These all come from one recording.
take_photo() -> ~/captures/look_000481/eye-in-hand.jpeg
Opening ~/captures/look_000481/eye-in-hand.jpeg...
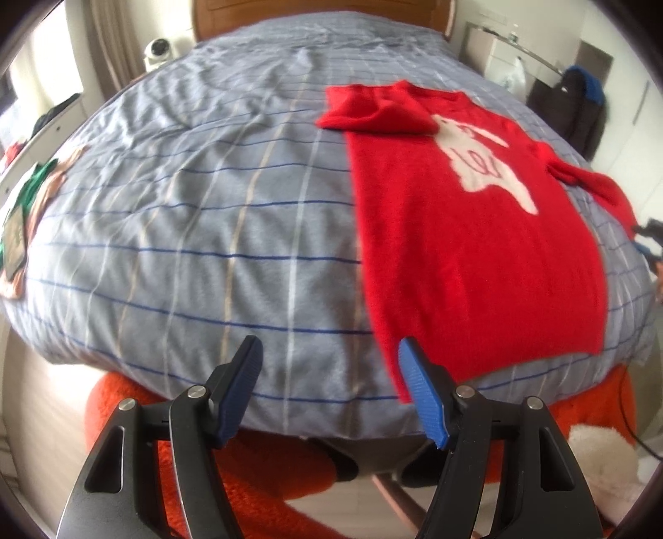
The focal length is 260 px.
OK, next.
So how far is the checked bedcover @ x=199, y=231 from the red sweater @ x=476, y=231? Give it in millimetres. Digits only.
239
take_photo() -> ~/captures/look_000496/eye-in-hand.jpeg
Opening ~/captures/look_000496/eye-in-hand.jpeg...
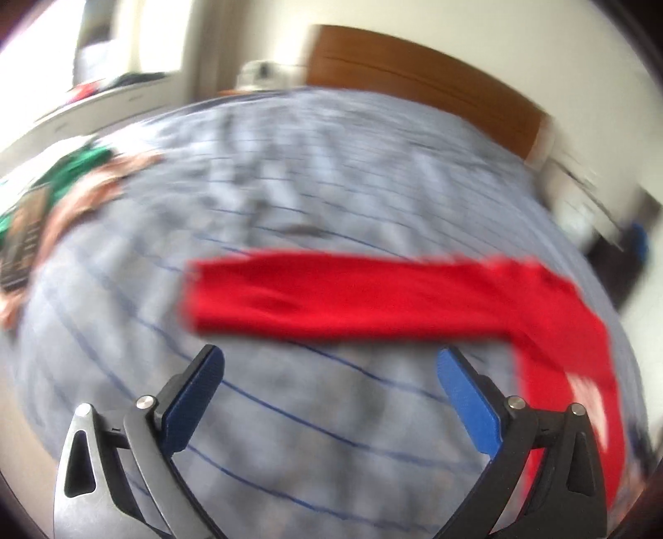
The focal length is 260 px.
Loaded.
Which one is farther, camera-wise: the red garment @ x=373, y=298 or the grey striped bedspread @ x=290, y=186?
grey striped bedspread
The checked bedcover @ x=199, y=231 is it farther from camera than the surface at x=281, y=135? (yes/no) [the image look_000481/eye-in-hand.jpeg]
no
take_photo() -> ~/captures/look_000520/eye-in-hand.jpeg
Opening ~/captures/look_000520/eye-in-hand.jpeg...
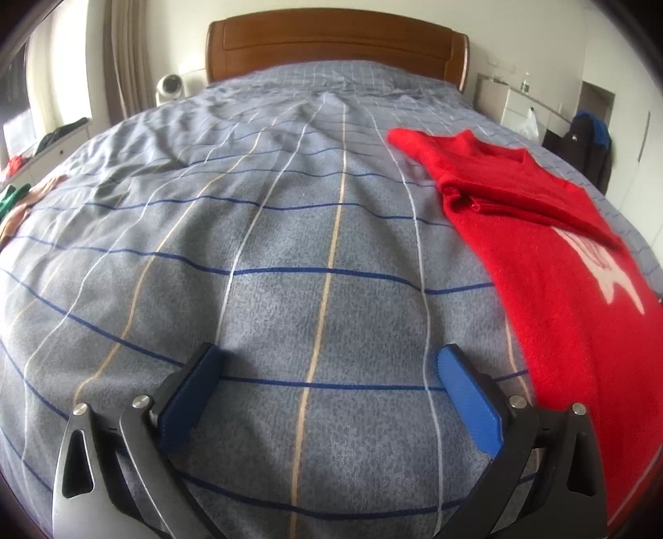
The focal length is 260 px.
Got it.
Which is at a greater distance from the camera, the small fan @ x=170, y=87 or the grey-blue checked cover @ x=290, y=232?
small fan
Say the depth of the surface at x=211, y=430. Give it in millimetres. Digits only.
65
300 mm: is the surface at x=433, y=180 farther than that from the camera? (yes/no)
no
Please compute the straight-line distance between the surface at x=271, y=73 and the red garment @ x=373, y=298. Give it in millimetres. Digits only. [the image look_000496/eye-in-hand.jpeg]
2151
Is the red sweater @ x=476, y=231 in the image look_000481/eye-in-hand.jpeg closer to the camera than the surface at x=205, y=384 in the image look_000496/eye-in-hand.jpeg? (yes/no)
no
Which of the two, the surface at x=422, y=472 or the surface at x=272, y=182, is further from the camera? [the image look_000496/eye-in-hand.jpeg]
surface at x=272, y=182
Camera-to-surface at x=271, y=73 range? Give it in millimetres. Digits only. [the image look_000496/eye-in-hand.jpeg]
1533
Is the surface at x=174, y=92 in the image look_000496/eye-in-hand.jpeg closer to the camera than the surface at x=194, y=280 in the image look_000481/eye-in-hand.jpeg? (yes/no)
no
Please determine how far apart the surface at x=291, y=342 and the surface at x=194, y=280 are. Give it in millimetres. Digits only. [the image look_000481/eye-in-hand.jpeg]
89
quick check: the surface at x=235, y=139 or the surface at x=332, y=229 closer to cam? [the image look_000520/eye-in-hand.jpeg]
surface at x=332, y=229
